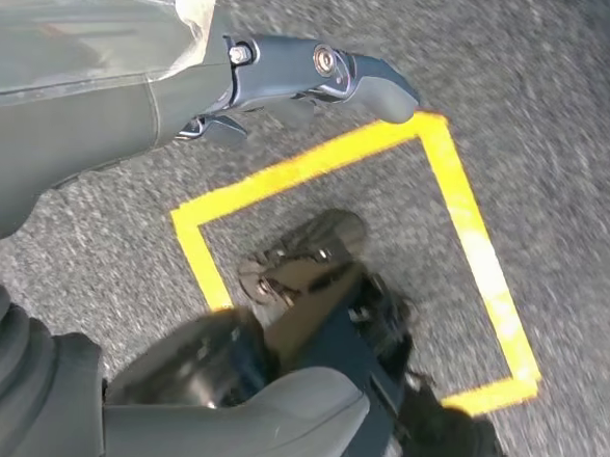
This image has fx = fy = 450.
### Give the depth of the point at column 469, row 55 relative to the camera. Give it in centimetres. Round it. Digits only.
64

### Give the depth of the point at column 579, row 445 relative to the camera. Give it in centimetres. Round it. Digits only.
73

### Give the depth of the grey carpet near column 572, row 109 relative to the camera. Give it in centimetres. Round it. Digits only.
64

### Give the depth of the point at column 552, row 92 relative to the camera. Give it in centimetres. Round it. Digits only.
64

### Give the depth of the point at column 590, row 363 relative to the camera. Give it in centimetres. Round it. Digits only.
70

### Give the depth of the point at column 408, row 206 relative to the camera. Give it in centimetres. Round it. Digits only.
69

